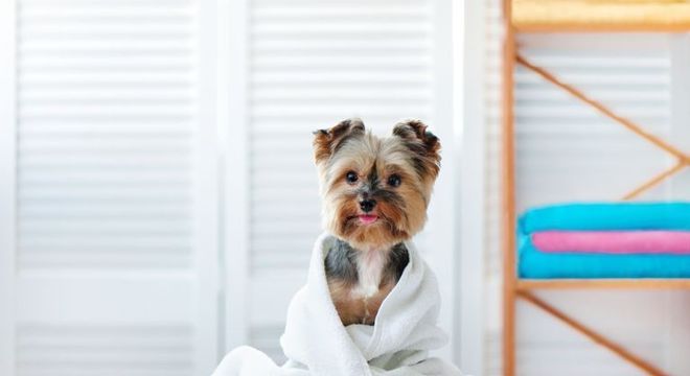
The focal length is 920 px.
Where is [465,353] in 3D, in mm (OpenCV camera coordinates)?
(309, 424, 2354)

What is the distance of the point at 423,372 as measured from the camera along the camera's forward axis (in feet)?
5.98

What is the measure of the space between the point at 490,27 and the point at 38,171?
4.06 feet

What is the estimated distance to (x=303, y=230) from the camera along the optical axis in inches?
93.9

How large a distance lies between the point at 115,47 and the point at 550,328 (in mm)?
1347

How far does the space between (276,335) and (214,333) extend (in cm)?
16

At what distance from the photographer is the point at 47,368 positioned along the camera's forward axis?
2.41 m

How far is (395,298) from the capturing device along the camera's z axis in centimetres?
178

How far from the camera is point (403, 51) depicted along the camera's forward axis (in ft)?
7.75

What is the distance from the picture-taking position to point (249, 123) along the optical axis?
237 cm

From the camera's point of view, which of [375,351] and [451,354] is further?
[451,354]

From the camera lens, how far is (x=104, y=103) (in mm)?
2400

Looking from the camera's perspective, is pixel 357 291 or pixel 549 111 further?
pixel 549 111

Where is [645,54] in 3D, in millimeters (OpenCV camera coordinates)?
(772, -343, 2361)

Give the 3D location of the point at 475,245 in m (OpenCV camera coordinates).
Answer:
(0.33, 0.15, 2.36)

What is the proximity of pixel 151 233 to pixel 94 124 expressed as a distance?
320 mm

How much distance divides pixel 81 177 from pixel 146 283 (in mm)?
329

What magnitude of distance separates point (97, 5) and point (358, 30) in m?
0.68

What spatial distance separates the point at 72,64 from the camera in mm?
2400

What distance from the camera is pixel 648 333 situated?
2.36 meters
